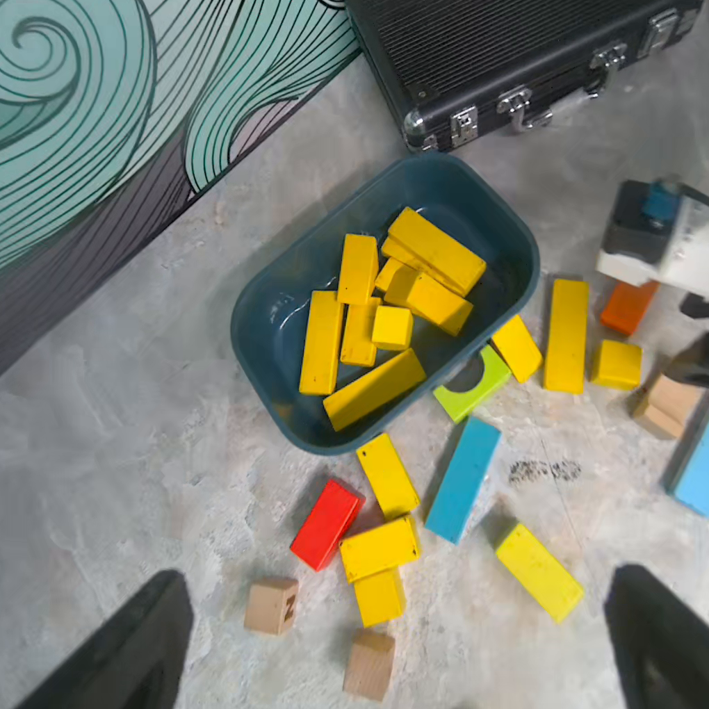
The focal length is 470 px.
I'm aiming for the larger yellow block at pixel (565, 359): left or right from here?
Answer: Going by the photo, right.
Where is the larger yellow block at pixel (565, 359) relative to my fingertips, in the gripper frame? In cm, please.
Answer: It's 13.7 cm to the right, 11.6 cm down and 26.2 cm forward.
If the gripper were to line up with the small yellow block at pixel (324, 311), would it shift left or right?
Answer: Confirmed: left.
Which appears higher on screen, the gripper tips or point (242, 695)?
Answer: In the picture, the gripper tips appear higher than point (242, 695).
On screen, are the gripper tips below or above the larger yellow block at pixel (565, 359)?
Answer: In the photo, the gripper tips are below the larger yellow block at pixel (565, 359).
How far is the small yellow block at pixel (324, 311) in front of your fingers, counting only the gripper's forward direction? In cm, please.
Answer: 32.0 cm ahead.
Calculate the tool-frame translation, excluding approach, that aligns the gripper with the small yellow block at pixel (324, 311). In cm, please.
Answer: To center the small yellow block at pixel (324, 311) on the tool axis, the gripper moves 6.7 cm to the left and 10.3 cm down.
